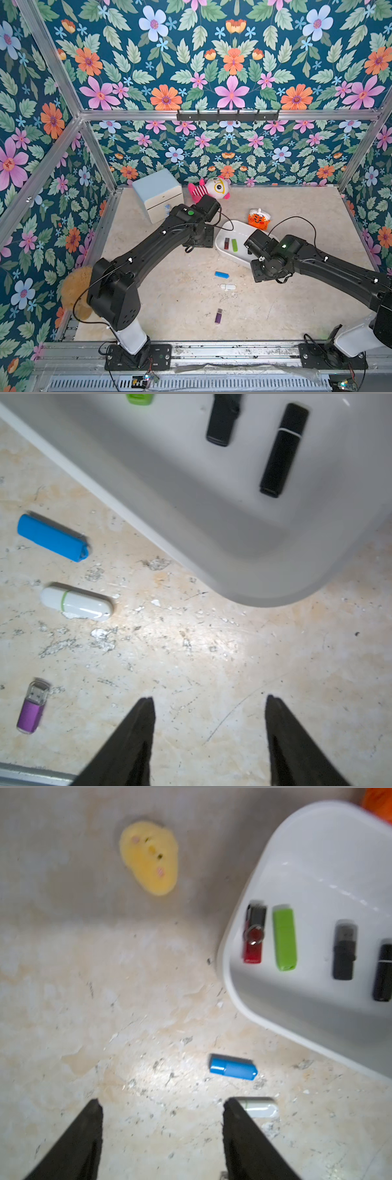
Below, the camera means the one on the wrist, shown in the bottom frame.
(1) How far ahead, along the approach direction, is the yellow soft toy @ [150, 858] from the gripper fingers? (in centimetres)
Solution: 16.1 centimetres in the pointing direction.
(2) You're trying to reach the green drive @ [285, 938]. Move left or right?
Solution: Confirmed: right.
(3) Check the distance from my fingertips to the white drive @ [263, 1106]. (in centimetres)
Solution: Around 20.5 centimetres, I'd say.
(4) Please state the horizontal and vertical adjustment that aligns the gripper's axis with the red-and-black drive @ [253, 937]. (in centimetres)
Solution: Slide 8.4 centimetres right and 2.7 centimetres up.
(5) How far do the fingertips need to slide left or right to match up with the yellow soft toy @ [150, 858]? (in centimetres)
Solution: 1.9 centimetres left.
(6) Determine the vertical component, in the gripper camera image, of the green drive @ [285, 938]'s offset from the gripper's pointing line. (in centimetres)
Solution: The green drive @ [285, 938] is 2.6 centimetres up.
